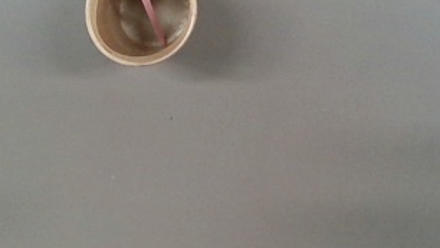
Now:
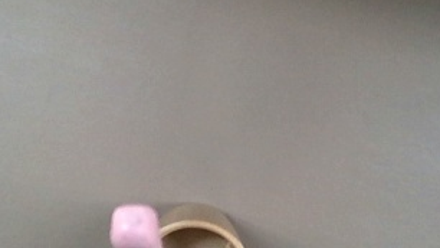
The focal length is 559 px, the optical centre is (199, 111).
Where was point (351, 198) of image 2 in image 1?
out of view
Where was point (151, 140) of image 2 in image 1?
out of view
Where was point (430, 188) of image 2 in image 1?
out of view
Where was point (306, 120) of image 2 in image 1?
out of view
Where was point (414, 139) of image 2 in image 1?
out of view
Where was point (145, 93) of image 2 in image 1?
out of view
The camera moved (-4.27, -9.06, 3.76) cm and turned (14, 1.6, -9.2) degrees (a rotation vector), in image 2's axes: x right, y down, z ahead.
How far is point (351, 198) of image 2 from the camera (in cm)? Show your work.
In image 1: out of view, so can't triangulate
Depth by eye ≈ 50.0 cm
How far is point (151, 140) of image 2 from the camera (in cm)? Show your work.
In image 1: out of view, so can't triangulate
Depth by eye ≈ 50.5 cm
